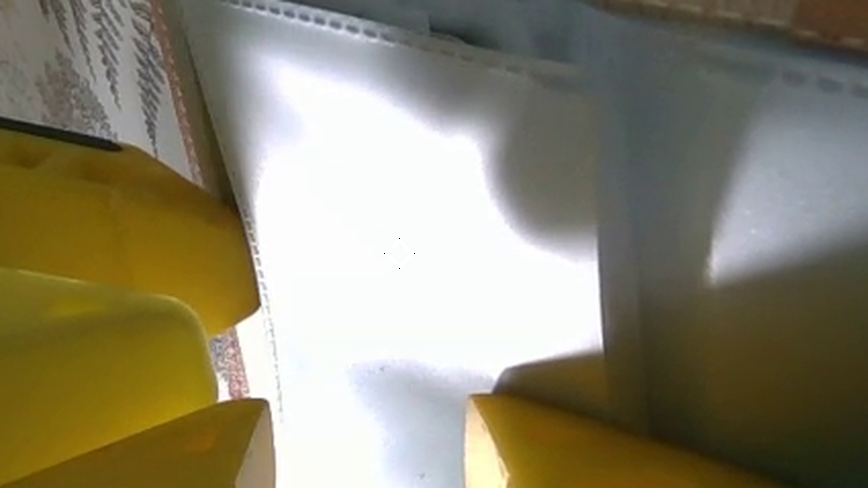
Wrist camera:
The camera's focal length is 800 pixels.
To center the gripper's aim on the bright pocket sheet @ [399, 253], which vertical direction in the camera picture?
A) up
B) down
A
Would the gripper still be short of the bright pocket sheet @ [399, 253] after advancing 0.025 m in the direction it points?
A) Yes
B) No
B
